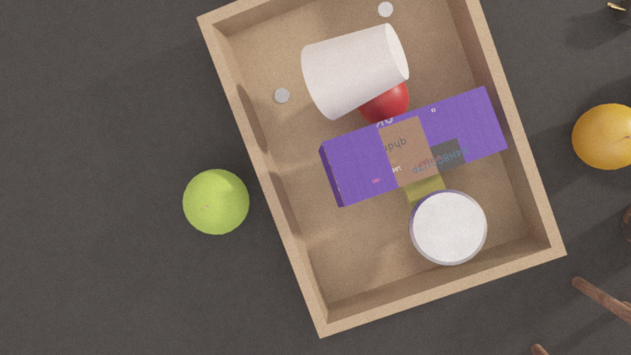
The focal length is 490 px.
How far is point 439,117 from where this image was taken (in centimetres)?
52.4

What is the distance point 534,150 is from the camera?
0.625m

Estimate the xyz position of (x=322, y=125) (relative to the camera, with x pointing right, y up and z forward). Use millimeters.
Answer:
(10, 67, 636)

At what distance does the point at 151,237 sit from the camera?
0.667 metres

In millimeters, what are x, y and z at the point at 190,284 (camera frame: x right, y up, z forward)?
(-169, -145, 669)

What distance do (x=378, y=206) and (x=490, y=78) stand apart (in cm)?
20.7

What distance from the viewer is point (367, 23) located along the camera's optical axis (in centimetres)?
62.1

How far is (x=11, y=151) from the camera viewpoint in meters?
0.668

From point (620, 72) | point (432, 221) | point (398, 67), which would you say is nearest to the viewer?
point (398, 67)

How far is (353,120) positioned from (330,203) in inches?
4.38

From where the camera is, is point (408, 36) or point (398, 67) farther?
point (408, 36)

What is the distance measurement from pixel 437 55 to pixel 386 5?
8.9 cm

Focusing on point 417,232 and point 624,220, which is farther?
point 624,220

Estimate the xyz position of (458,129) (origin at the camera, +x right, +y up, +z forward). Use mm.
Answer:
(151, 50, 524)

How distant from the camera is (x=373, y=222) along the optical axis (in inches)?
25.31

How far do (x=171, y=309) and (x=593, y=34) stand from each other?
64.9cm

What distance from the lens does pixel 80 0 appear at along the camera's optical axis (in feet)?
2.112

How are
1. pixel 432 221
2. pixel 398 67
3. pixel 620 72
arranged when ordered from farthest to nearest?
pixel 620 72, pixel 432 221, pixel 398 67

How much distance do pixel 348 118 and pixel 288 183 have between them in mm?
114

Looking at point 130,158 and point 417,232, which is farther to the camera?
point 130,158

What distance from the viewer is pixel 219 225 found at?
0.590 metres

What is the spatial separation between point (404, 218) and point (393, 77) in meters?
0.209

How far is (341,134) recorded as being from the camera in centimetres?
63.5
